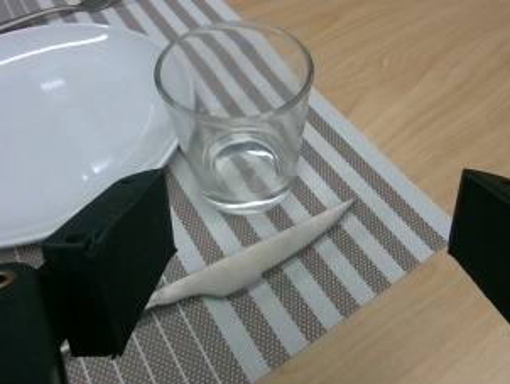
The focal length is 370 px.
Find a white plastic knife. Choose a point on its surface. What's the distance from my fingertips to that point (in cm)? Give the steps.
Where the fingertips would meet: pixel (306, 187), depth ≈ 10.8 cm
White plastic knife: pixel (259, 261), depth ≈ 20.4 cm
Ahead = object depth - fingertip depth = 20.4 - 10.8 = 9.6 cm
Right of the fingertips ≈ -2.2 cm
Down from the fingertips ≈ 3.7 cm
Straight-line distance = √(ahead² + right² + down²) = √(9.6² + (-2.2)² + 3.7²) = 10.5 cm
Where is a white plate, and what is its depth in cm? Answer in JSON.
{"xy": [24, 127], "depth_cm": 25.7}
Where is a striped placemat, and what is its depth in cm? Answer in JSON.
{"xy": [372, 198], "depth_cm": 23.5}
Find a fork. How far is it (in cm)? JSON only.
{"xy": [7, 26], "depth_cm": 32.0}
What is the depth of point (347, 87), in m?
0.29
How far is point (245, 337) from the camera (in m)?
0.19
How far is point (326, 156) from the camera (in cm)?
25.3
